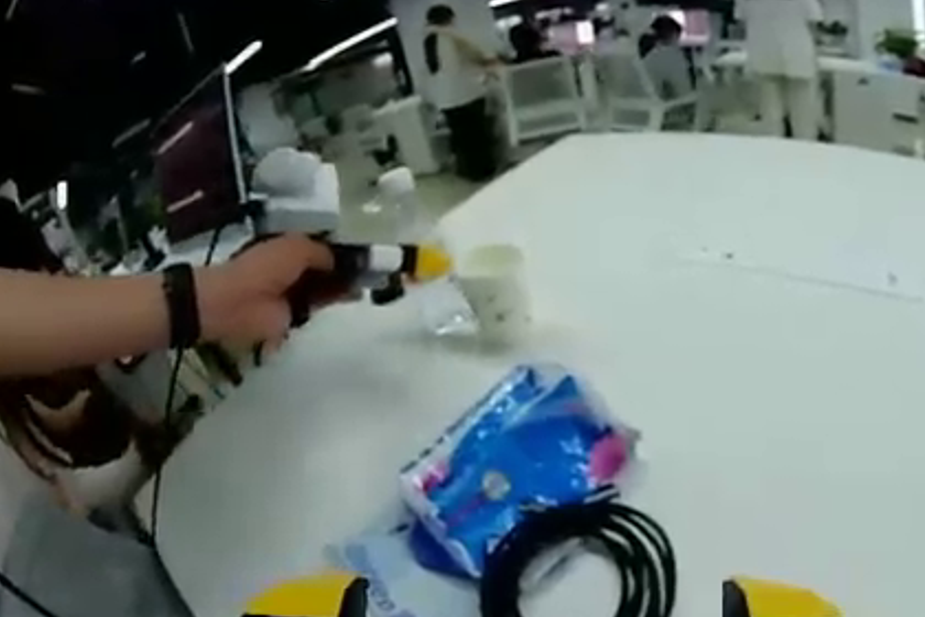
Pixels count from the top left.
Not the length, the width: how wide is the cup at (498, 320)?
2 inches

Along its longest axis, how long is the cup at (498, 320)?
4 inches

